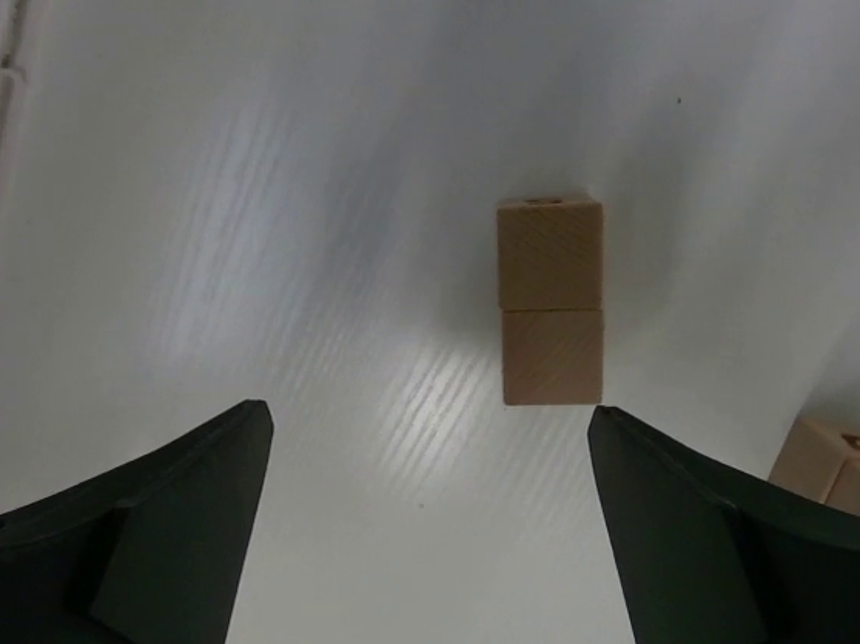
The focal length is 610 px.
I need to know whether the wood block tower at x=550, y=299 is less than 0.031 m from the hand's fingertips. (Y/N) N
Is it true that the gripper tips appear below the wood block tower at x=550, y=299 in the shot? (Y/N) Y
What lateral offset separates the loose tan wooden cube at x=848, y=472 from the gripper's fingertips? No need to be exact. right: 0.12 m
